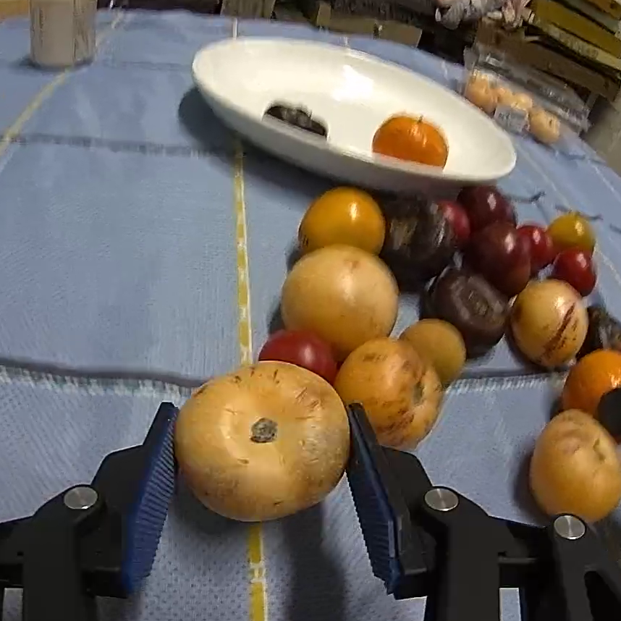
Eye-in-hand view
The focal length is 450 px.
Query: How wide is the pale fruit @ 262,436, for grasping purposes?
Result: 44 mm
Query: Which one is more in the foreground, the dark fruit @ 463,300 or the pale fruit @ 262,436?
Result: the pale fruit
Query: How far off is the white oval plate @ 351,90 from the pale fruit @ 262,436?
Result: 377 mm
